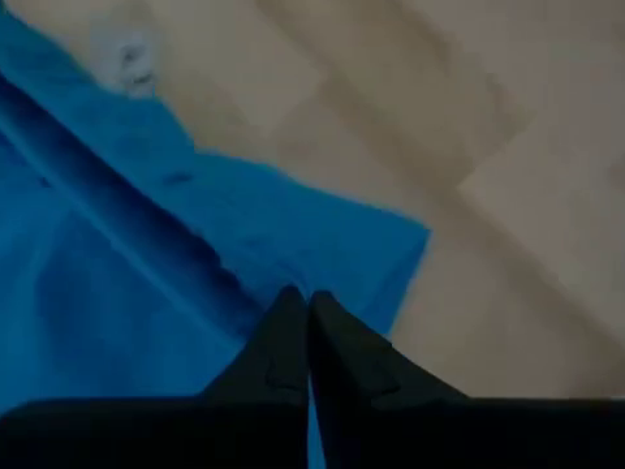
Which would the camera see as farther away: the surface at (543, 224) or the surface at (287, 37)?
surface at (287, 37)
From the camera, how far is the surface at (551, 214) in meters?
0.181
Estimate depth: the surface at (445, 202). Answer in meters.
0.187
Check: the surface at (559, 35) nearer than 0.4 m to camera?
Yes.
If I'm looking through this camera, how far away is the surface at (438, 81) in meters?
0.197
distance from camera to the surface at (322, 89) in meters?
0.204
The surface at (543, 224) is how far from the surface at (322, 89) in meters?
0.114
